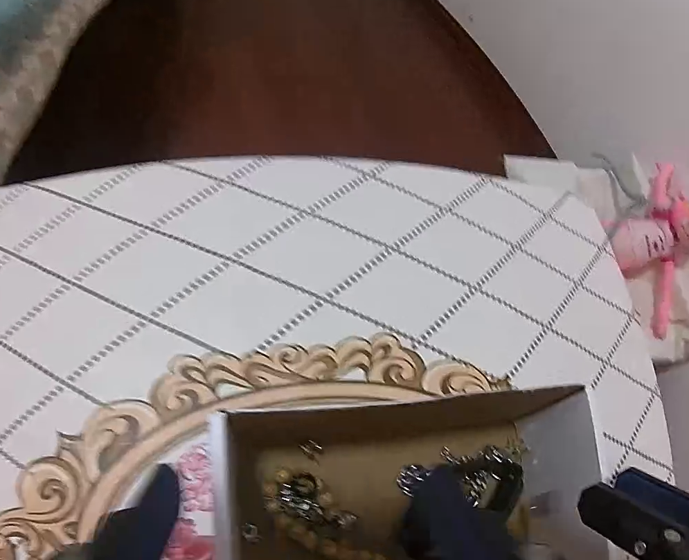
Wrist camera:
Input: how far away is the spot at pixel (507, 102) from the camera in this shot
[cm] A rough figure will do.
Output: 120
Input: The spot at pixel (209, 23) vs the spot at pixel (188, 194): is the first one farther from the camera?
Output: yes
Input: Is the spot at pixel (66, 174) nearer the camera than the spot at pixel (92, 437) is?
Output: no
